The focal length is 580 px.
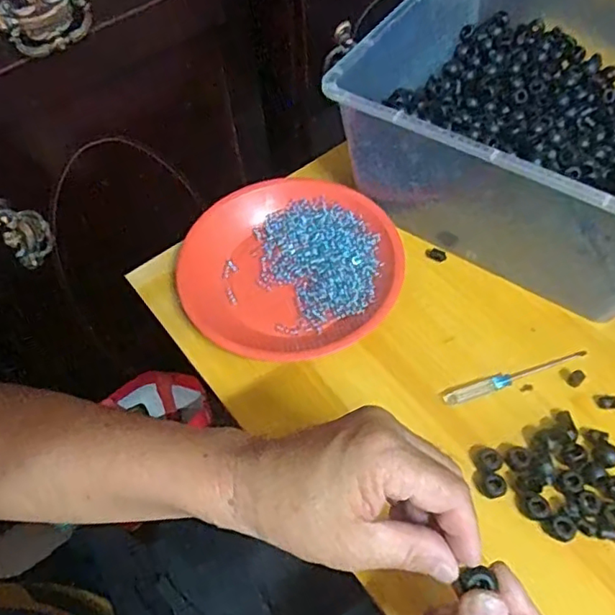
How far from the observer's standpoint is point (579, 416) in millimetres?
454

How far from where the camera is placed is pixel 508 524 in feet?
1.357

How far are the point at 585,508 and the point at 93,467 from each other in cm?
33.2

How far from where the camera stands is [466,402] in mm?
461

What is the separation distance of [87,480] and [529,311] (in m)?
0.382

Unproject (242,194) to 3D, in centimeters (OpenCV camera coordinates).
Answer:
(-6.4, -11.1, 56.6)

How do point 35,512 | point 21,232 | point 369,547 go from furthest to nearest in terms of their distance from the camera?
point 21,232 > point 35,512 > point 369,547

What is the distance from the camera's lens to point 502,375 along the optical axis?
0.474m

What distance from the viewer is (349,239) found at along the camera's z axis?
0.538 metres

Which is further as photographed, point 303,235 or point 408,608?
point 303,235

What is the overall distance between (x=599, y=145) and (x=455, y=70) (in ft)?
0.540

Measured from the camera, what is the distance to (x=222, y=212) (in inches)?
22.06

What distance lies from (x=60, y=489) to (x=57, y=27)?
1.082 feet

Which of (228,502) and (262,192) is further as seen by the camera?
(262,192)

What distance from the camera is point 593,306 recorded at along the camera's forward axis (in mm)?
487

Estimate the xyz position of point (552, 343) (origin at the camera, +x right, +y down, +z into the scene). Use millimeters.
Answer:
(202, 30, 489)

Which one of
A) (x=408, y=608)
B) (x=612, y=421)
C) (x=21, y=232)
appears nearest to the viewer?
(x=408, y=608)

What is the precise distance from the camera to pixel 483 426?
453 millimetres

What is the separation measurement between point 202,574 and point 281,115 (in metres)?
0.458

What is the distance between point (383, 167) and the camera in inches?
20.47

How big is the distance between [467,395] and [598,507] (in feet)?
0.379

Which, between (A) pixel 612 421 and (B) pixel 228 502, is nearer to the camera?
(B) pixel 228 502

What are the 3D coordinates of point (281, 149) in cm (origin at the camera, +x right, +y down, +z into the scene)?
(-3.0, -18.2, 66.2)
